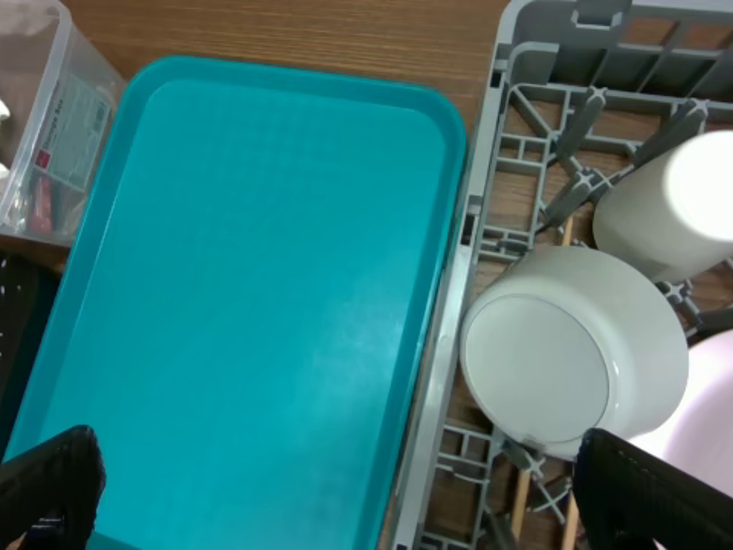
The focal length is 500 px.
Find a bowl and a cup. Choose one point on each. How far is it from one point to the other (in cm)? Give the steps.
Bowl: at (578, 352), depth ≈ 23.9 cm
Cup: at (692, 199), depth ≈ 24.0 cm
Difference across the image ≈ 9.4 cm
Depth difference = 24.0 - 23.9 = 0.1 cm
Distance = √(difference across the image² + depth difference²) = √(9.4² + 0.1²) = 9.4 cm
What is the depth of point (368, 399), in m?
0.362
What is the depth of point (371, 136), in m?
0.399
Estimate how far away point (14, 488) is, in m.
0.071
